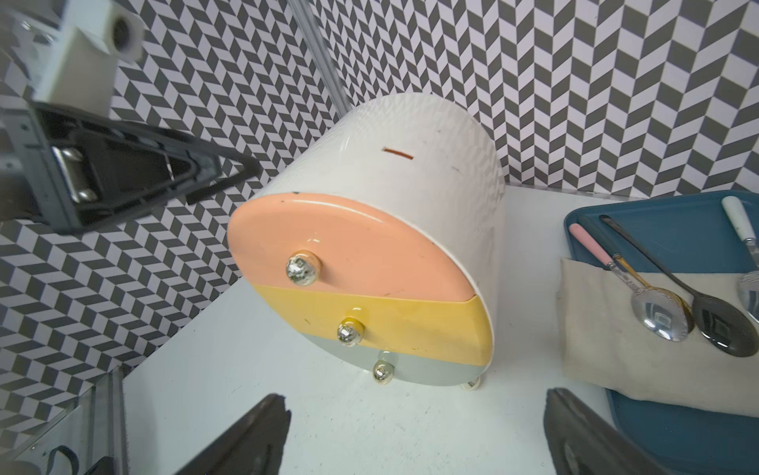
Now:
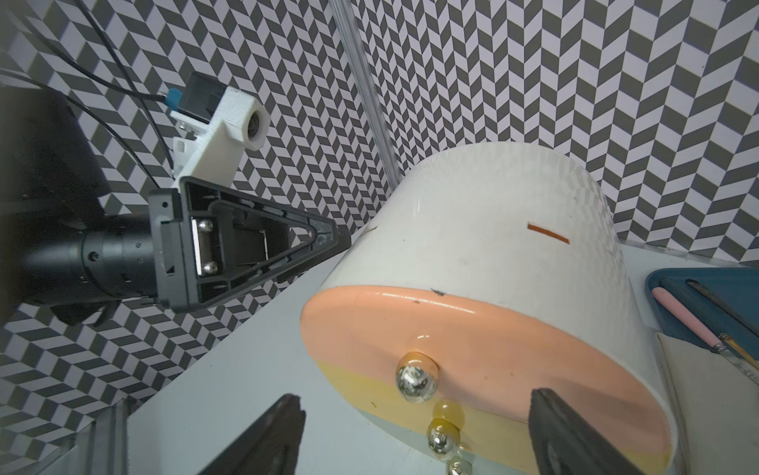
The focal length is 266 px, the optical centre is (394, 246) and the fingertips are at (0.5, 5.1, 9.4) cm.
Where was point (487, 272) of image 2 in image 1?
[335, 177]
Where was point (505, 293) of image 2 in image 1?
[340, 187]
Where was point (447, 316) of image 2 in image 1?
[303, 211]
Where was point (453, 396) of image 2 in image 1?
[343, 289]
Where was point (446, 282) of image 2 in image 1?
[301, 184]
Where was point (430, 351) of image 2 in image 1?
[314, 249]
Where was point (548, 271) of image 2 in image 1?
[383, 176]
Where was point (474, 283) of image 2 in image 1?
[323, 184]
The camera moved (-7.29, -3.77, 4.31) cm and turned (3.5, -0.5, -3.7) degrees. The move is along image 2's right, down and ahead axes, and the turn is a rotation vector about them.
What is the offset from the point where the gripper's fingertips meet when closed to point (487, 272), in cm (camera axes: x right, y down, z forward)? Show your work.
Same point in image 1: (335, 177)
Lens distortion: small
Corrected for the turn = (335, 177) rotated by (-3.5, 0.5, 3.7) degrees = (342, 191)
Shift in x = 342 - 487 = -145 px
Pixels from centre = 342 - 394 = -52 px
Depth = (focal length · move right - pixels from centre · move ahead) / shift = (266 · (-7.29) - (-52) · 4.31) / (-145) = (-1939.14 - (-224.12)) / (-145) = -1715.02 / (-145) = 11.8 cm
Right of the camera = (x - centre x) · depth / focal length = (487 - 394) · 11.8 / 266 = 4.1 cm
Down from the camera = (y - centre y) · depth / focal length = (272 - 246) · 11.8 / 266 = 1.2 cm
Offset = (right, down, depth) - fingertips = (4.1, 1.2, 11.8) - (0.5, 5.1, 9.4) = (3.6, -3.9, 2.4) cm
If I closed now, would that point be between the fingertips? no
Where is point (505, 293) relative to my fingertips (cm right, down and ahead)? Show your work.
Same point in image 1: (340, 187)
Lens distortion: small
Corrected for the turn = (340, 187) rotated by (-3.5, 0.5, 3.7) degrees = (346, 201)
Shift in x = 346 - 505 = -159 px
Pixels from centre = 346 - 394 = -48 px
Depth = (focal length · move right - pixels from centre · move ahead) / shift = (266 · (-7.29) - (-48) · 4.31) / (-159) = (-1939.14 - (-206.88)) / (-159) = -1732.26 / (-159) = 10.9 cm
Right of the camera = (x - centre x) · depth / focal length = (505 - 394) · 10.9 / 266 = 4.5 cm
Down from the camera = (y - centre y) · depth / focal length = (293 - 246) · 10.9 / 266 = 1.9 cm
Offset = (right, down, depth) - fingertips = (4.5, 1.9, 10.9) - (0.5, 5.1, 9.4) = (4.0, -3.2, 1.5) cm
If I closed now, would that point be between the fingertips? no
